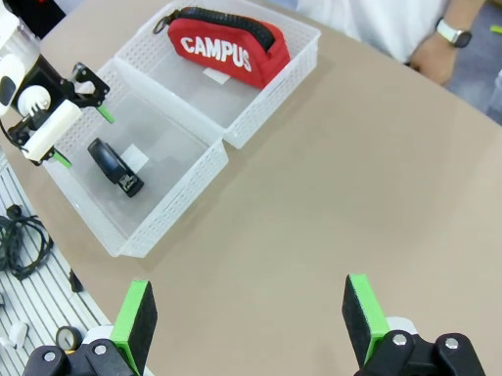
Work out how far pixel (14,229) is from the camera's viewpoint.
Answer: 72.1 centimetres
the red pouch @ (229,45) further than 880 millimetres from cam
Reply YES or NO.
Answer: NO
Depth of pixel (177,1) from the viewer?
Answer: 58.9 centimetres
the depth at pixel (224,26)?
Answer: 49.0 centimetres
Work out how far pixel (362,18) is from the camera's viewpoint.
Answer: 58.1 centimetres
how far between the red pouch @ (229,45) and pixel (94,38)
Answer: 40.7 centimetres
